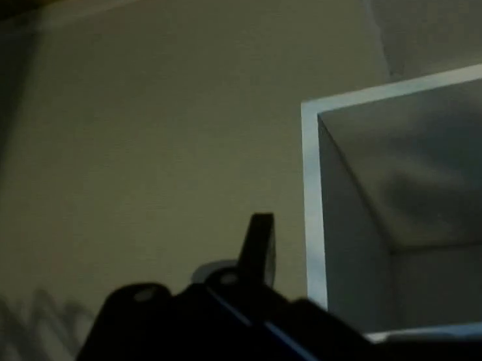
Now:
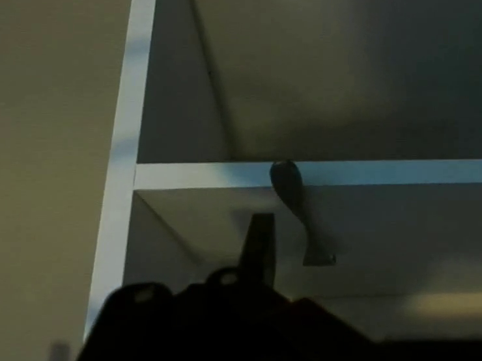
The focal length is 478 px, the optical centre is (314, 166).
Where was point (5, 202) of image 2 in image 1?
hidden
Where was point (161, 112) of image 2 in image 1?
[338, 276]
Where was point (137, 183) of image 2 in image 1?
hidden
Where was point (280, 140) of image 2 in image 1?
[433, 231]
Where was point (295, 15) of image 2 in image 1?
[431, 147]
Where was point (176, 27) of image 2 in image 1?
[336, 191]
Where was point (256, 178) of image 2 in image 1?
hidden
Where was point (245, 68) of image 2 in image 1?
[393, 188]
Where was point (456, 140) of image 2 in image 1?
out of view
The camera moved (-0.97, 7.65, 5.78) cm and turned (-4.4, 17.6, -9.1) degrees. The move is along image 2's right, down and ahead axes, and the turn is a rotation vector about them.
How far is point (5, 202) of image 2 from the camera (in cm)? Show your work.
Match in image 1: hidden, so can't triangulate
Depth by eye: about 57.8 cm
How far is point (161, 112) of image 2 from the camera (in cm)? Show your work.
Match in image 1: (338, 276)
Lens distortion: small
With the camera's turn undone = (338, 276) rotated by (4.4, -17.6, 9.1) degrees = (174, 232)
Shift in y = 232 - 112 = 120 px
Pixels from centre = 232 - 166 = 66 px
Depth = (focal length * move down - pixels from centre * move ahead) / shift = (478 * 7.65 - 66 * 5.78) / 120 = (3656.7 - 381.48) / 120 = 3275.22 / 120 = 27.3 cm
